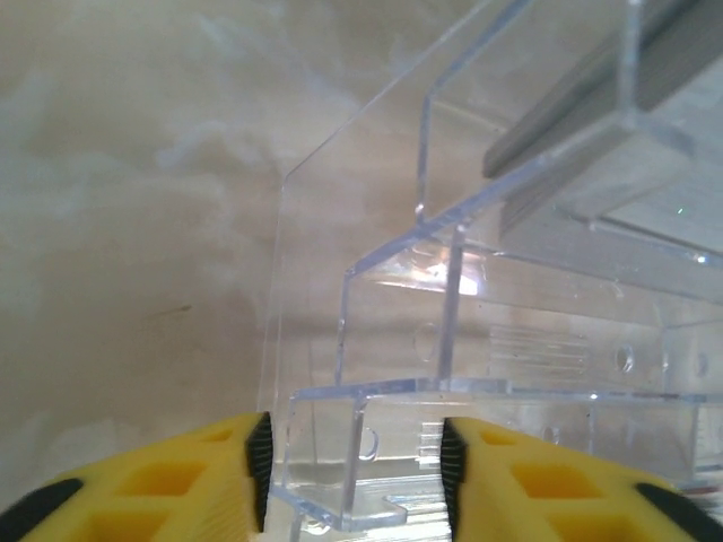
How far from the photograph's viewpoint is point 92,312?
3.98 inches

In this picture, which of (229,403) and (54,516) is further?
(229,403)

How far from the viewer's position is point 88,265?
10.2 cm

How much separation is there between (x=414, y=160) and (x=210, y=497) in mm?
116

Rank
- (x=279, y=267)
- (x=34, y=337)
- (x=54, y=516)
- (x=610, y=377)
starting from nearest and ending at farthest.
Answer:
1. (x=54, y=516)
2. (x=34, y=337)
3. (x=279, y=267)
4. (x=610, y=377)

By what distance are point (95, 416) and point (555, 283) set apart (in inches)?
5.95

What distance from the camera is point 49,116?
0.100 m

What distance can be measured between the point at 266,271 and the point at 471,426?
0.066m

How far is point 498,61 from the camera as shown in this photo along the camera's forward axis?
0.167m

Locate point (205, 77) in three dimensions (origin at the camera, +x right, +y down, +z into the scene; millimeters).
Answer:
(-40, -53, 117)

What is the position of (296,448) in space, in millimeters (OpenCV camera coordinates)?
(-16, 47, 120)

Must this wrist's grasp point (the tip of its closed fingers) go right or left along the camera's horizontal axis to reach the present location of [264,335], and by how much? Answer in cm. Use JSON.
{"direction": "left", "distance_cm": 2.5}

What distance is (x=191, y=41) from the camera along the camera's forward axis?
0.382ft

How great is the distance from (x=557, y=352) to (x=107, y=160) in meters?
0.159

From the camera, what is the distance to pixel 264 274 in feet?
0.394

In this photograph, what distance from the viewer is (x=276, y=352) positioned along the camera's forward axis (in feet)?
0.393

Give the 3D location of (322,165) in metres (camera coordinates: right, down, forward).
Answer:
(-0.009, -0.032, 0.131)

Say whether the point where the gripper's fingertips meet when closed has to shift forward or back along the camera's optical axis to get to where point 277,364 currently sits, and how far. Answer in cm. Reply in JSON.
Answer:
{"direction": "forward", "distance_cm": 2.6}

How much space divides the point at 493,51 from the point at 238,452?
0.537ft

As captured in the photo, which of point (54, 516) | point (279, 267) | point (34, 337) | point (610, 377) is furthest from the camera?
point (610, 377)

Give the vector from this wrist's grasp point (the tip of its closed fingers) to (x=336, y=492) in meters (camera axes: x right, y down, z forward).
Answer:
(-0.006, 0.026, 0.029)

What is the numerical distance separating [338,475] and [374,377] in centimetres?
2.9

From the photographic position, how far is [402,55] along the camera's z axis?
14.8cm

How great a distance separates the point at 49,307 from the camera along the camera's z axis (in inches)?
3.83

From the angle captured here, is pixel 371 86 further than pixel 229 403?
Yes

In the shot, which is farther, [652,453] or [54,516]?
[652,453]

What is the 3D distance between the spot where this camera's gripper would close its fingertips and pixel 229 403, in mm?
38
